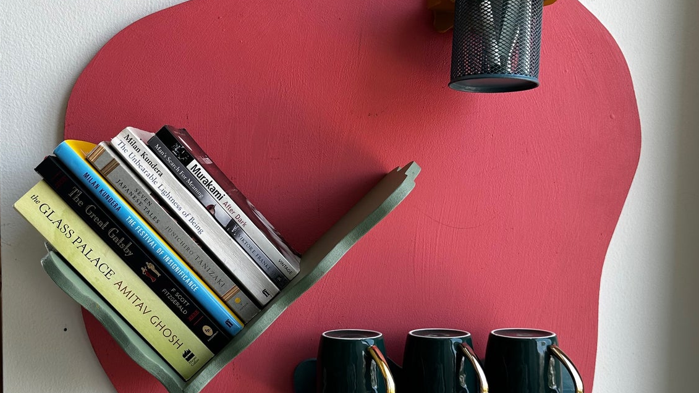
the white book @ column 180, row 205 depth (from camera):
667 millimeters
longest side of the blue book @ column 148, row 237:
195 millimeters
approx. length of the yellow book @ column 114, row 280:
187 millimeters
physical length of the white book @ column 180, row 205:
177 millimeters
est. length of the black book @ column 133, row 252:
199 millimeters
